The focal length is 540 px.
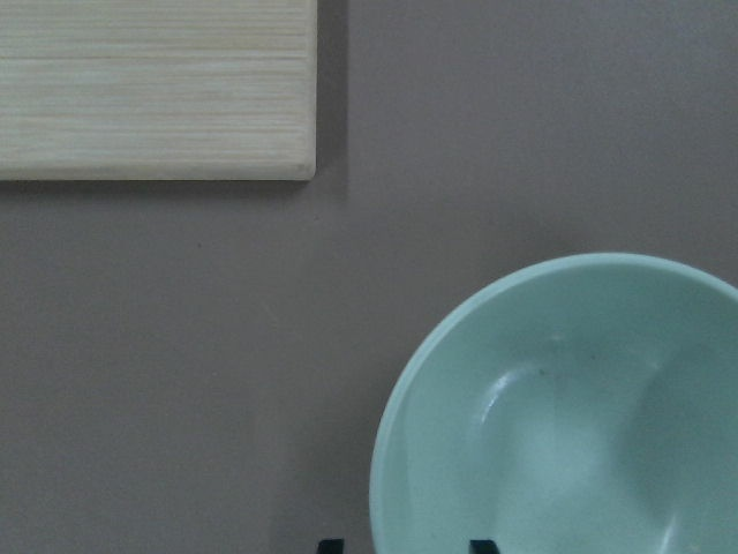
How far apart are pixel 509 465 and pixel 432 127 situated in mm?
131

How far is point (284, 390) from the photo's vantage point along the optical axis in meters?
0.202

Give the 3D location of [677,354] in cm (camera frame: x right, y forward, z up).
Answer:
(11.1, 19.4, -2.7)

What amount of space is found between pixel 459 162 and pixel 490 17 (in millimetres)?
58

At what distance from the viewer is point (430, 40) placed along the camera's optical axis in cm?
20.9

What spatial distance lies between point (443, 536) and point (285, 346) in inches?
3.48

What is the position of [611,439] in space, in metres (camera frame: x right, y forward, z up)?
(0.090, 0.200, -0.059)

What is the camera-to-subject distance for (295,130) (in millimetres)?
192

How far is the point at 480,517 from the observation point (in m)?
0.197

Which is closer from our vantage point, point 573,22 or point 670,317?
point 670,317

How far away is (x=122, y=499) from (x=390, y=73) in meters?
0.191

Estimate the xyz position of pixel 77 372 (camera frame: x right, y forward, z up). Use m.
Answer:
(-0.110, 0.202, -0.035)

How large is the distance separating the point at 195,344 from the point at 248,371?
0.022 metres

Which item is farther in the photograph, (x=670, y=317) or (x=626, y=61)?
(x=626, y=61)

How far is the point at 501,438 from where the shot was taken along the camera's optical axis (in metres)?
0.199

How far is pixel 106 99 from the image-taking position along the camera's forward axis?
0.634ft

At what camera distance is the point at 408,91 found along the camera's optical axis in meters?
0.208

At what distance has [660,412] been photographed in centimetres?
20.1

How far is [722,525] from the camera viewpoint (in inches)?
7.46

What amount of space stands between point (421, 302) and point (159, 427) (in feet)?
0.358
